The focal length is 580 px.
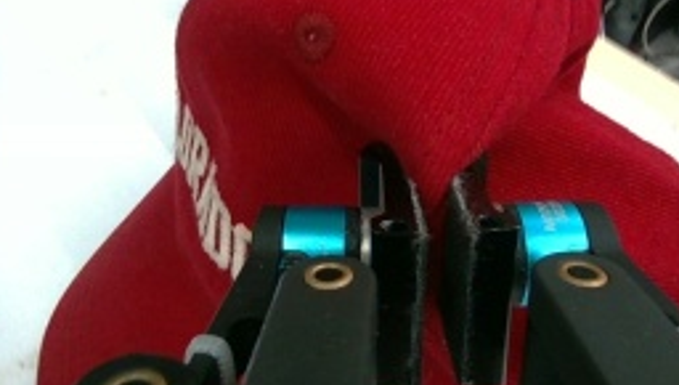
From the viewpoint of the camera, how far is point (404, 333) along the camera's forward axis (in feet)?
0.28

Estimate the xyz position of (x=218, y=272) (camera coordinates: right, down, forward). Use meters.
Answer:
(-0.032, 0.021, 0.156)

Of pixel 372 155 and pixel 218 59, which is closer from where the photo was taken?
pixel 372 155

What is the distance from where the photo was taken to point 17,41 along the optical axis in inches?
14.46

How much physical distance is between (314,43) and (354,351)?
63mm

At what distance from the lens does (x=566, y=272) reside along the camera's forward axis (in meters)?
0.07

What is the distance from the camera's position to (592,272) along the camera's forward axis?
2.69 inches

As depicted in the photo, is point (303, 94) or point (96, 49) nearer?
point (303, 94)

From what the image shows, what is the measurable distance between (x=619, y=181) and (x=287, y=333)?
9.2 cm

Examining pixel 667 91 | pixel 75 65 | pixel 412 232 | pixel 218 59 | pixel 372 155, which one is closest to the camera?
pixel 412 232

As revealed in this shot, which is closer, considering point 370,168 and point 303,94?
point 370,168

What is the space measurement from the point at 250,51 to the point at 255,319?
6.6 centimetres

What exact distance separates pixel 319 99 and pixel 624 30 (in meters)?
1.59

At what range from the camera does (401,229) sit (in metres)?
0.08

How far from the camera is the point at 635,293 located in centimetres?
6.4

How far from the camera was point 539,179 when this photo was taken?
0.13 m

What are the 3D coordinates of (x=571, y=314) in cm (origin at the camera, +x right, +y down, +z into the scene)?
(2.5, 1.3, 6.2)

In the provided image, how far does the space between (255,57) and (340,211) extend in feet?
0.16

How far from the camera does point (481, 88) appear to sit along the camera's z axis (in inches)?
3.84

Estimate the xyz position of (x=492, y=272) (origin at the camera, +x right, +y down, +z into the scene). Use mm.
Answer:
(21, 11, 81)

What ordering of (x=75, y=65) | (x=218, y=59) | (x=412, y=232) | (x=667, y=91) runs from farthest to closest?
(x=667, y=91) → (x=75, y=65) → (x=218, y=59) → (x=412, y=232)

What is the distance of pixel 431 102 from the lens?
9.4cm
